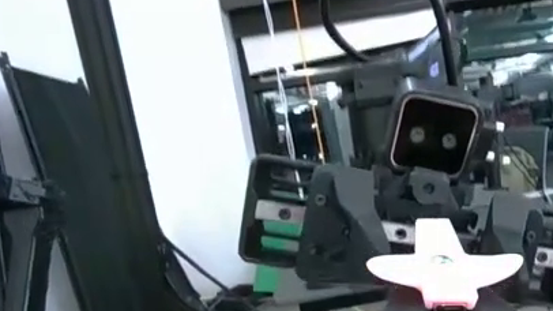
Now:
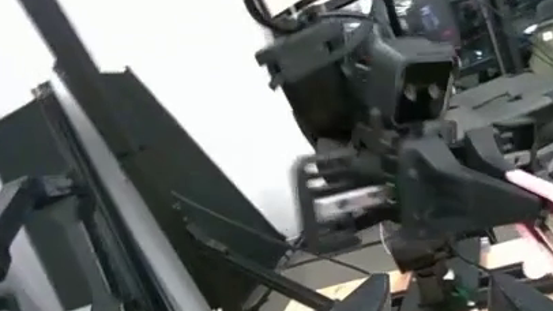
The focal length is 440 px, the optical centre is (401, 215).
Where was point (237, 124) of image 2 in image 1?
[184, 166]
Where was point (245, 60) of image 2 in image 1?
[212, 106]
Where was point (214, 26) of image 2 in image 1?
[190, 66]
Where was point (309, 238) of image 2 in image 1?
moved
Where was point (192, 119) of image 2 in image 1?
hidden
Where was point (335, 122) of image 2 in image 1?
moved
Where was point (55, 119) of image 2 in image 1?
out of view
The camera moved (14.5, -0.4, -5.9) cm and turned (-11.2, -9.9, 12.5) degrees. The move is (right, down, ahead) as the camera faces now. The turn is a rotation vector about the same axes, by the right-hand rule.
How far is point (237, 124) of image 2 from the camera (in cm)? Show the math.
Same point in image 1: (184, 166)
Lens distortion: small
Corrected for the turn = (184, 166) rotated by (11.2, 9.9, -12.5) degrees = (252, 122)
Disparity in x = 252 - 237 = 15 px
Pixels from centre = 252 - 401 = -149 px
Depth = (focal length * move right - pixels from centre * move ahead) / disparity = (440 * 14.5 - (-149) * (-5.9)) / 15 = (6380 - 879.1) / 15 = 5500.9 / 15 = 366.7 cm
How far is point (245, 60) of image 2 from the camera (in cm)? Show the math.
Same point in image 1: (212, 106)
Lens distortion: small
Corrected for the turn = (212, 106) rotated by (11.2, 9.9, -12.5) degrees = (260, 56)
Disparity in x = 260 - 245 = 15 px
Pixels from centre = 260 - 401 = -141 px
Depth = (focal length * move right - pixels from centre * move ahead) / disparity = (440 * 14.5 - (-141) * (-5.9)) / 15 = (6380 - 831.9) / 15 = 5548.1 / 15 = 369.9 cm
